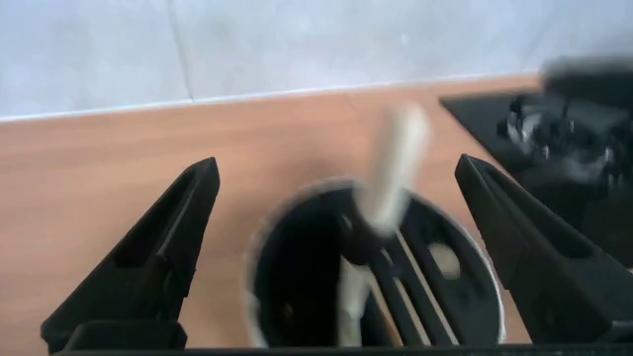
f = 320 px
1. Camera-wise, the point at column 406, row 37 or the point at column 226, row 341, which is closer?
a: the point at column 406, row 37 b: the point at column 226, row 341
b
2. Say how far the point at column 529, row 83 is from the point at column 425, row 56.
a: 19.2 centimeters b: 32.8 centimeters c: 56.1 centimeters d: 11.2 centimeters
b
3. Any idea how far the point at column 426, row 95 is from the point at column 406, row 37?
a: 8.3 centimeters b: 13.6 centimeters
b
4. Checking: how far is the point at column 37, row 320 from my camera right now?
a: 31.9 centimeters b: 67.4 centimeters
a
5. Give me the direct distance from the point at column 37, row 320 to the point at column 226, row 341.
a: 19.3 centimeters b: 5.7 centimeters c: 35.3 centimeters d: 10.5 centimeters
a
